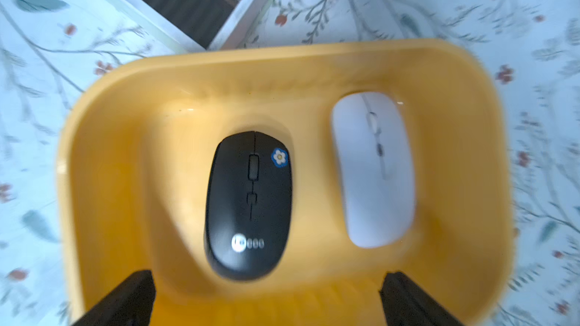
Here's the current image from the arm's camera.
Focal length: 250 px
> Tell me the sideways distance I'd have to cover to line up with the black mouse at (x=249, y=206). Roughly is fine. Answer in a sentence.
Relative to the jaws, the side-to-side position of the black mouse at (x=249, y=206) is 15 mm to the left.
> Relative to where the hand is now, is the white mouse at (x=374, y=171) left or right? Answer in a sentence.
To grasp the white mouse at (x=374, y=171), the jaws have to slide right.
> What is the depth gap between the gripper fingertips and the black mouse at (x=249, y=206), along the approach direction only? Roughly is fine. Answer in a sentence.
Looking down the gripper's axis, the fingertips are behind the black mouse at (x=249, y=206) by 62 mm.
